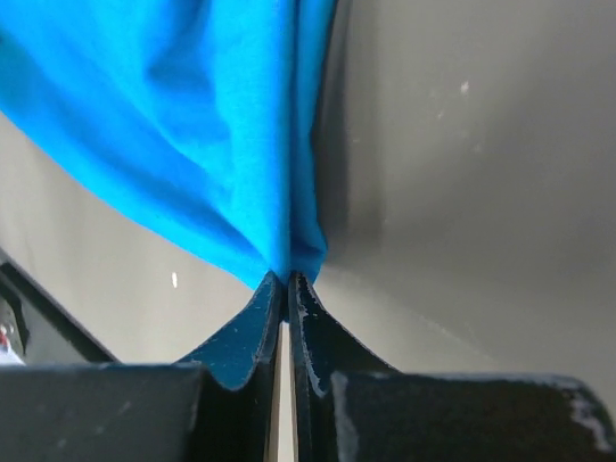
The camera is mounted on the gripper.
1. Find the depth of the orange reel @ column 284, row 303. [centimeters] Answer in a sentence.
I don't see the orange reel anywhere in the frame.
2. i need the depth for the cloth @ column 186, row 104
[centimeters] Answer in a sentence.
It's roughly 15.9 centimeters from the lens.
3. How far does the camera sit from the spot at pixel column 523, row 105 (centimeters)? Tell me briefly.
10.3 centimeters or so.
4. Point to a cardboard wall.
No cardboard wall in view, so I can't say.
5. farther from camera: the spot at pixel column 495, row 354 or the spot at pixel column 34, row 192? Answer in a sentence.
I think the spot at pixel column 34, row 192.
